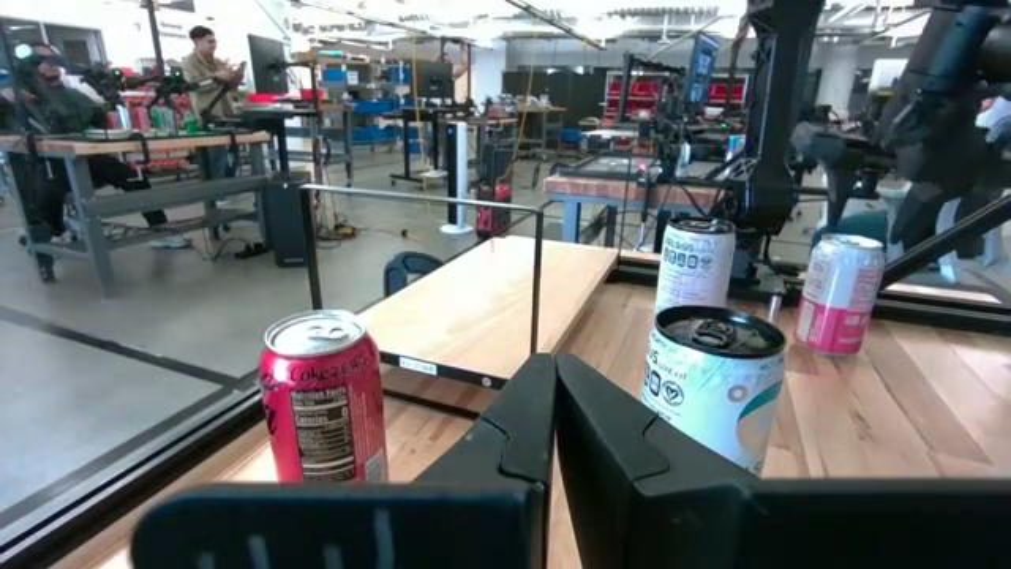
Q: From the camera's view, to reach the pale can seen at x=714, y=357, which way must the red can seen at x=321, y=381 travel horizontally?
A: Right
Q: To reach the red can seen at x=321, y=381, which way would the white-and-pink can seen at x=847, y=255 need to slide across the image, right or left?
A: Left
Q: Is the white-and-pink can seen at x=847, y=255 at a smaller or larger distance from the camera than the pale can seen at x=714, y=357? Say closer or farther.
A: Farther
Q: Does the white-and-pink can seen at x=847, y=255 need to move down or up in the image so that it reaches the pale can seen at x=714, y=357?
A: Down
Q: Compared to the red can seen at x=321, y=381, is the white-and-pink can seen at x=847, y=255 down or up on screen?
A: Up
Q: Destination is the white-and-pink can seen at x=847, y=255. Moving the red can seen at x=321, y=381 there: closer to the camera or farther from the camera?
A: Farther
